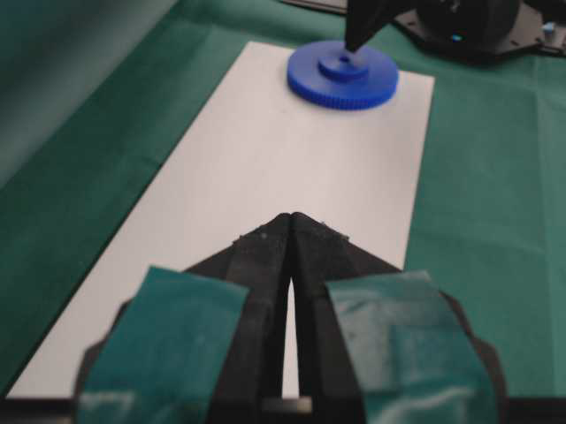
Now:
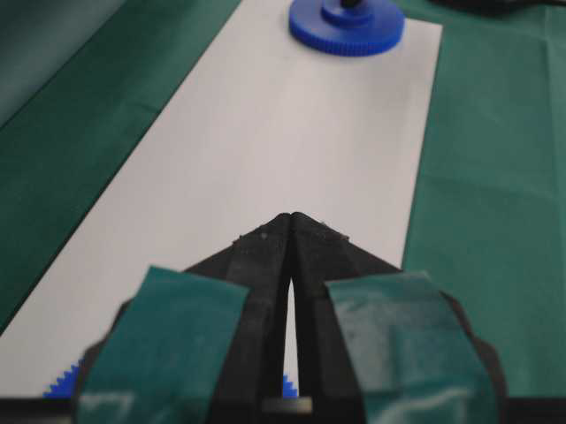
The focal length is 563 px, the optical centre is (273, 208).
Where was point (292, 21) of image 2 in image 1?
[290, 75]
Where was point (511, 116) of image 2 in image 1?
[502, 169]
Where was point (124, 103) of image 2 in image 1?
[126, 158]
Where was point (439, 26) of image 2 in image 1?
[432, 79]
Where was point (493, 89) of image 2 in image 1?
[485, 142]
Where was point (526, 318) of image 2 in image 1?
[516, 376]
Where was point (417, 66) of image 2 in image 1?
[411, 119]
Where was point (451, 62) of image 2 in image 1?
[443, 114]
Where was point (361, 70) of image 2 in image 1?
[356, 123]
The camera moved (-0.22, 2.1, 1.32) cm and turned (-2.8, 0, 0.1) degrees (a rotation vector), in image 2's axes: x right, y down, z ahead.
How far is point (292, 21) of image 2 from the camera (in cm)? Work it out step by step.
Same point in image 1: (290, 75)
Lens distortion: small
Without the rotation = (290, 75) rotated by (2.8, 0, -0.1) degrees = (290, 46)
Disparity in y = 46 - 21 = 25 px
Pixels from centre = 46 - 208 = -162 px
Depth = (focal length * move down - pixels from centre * move ahead) / disparity = (563 * 2.1 - (-162) * 1.32) / 25 = (1182.3 - (-213.84)) / 25 = 1396.14 / 25 = 55.8 cm
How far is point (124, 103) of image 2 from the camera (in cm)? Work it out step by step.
Same point in image 1: (126, 158)
Lens distortion: small
Without the rotation = (126, 158) rotated by (2.8, 0, -0.1) degrees = (125, 130)
Disparity in y = 130 - 103 = 27 px
Pixels from centre = 130 - 208 = -78 px
Depth = (focal length * move down - pixels from centre * move ahead) / disparity = (563 * 2.1 - (-78) * 1.32) / 27 = (1182.3 - (-102.96)) / 27 = 1285.26 / 27 = 47.6 cm
